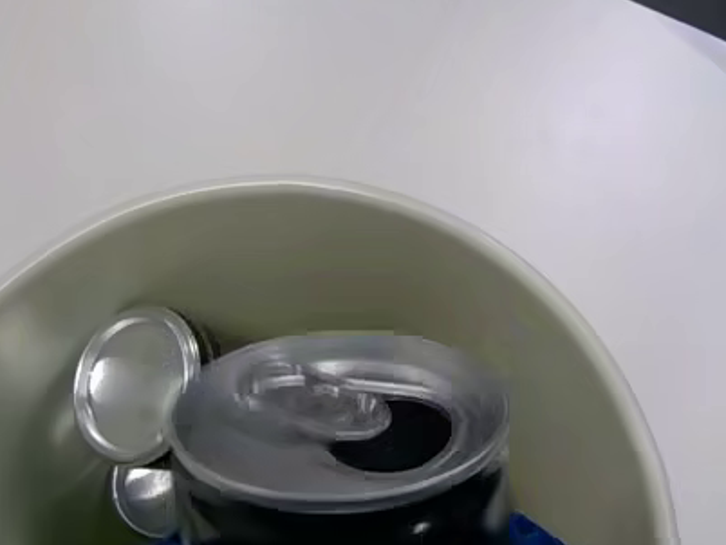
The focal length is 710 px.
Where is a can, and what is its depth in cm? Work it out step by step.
Location: (125, 390)
Edges: (100, 453), (167, 309)
Apparent size = √((167 − 100)² + (453 − 309)²) = 159 px
Real size ≈ 4.9 cm
Distance from the camera = focal length × real size / apparent size = 710 × 4.9 / 159 = 21.9 cm
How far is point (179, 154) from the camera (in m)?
0.485
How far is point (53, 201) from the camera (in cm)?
46.2
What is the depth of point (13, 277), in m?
0.200
